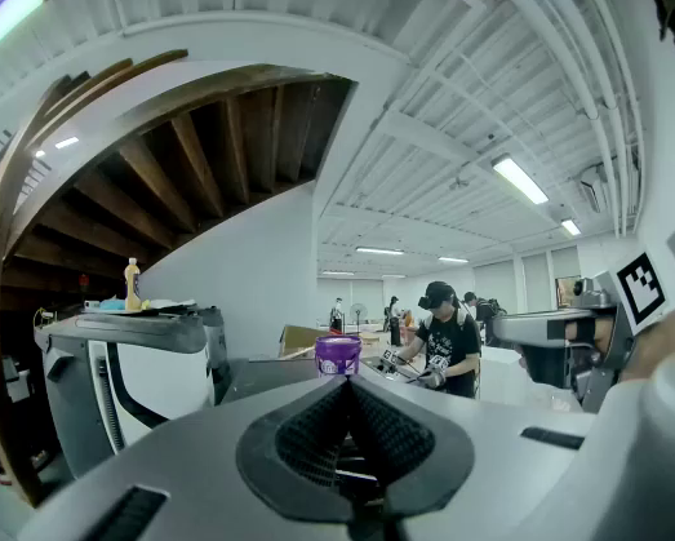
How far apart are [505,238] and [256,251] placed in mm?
5215

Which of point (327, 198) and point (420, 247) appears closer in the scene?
point (327, 198)

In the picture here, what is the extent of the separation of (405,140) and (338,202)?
5.241ft

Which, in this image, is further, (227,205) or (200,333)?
(227,205)

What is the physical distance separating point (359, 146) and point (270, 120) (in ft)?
2.44

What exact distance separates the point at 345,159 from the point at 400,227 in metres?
2.21

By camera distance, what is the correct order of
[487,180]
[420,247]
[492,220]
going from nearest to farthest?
1. [487,180]
2. [492,220]
3. [420,247]

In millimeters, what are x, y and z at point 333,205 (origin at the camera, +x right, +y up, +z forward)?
(-63, 988, 2922)

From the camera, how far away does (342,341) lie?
0.64 meters

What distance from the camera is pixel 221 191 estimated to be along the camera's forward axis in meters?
1.54

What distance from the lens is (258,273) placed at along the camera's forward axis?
71.95 inches

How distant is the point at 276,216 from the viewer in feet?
6.45

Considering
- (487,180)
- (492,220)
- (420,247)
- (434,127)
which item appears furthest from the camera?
(420,247)

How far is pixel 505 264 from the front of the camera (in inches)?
165.17

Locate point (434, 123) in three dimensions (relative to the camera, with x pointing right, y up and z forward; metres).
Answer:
(0.834, 1.317, 1.396)

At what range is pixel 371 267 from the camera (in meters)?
4.68

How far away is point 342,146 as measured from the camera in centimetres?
147.2

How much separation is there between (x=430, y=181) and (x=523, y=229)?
291.9cm

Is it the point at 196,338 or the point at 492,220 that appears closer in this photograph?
the point at 196,338

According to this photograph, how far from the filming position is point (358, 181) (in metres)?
2.37

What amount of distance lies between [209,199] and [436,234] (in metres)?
3.88

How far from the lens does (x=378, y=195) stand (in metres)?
2.69

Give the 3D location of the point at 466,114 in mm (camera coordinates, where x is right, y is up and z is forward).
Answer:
(1074, 1355, 1228)
